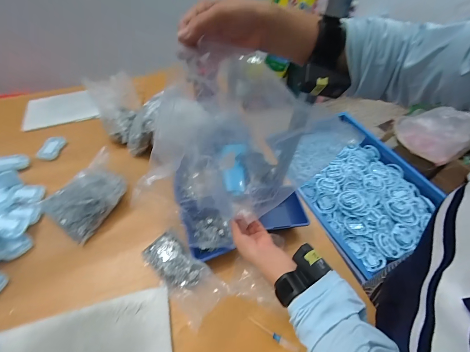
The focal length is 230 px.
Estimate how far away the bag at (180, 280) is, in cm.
48.1
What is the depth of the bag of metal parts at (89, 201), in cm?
58.9
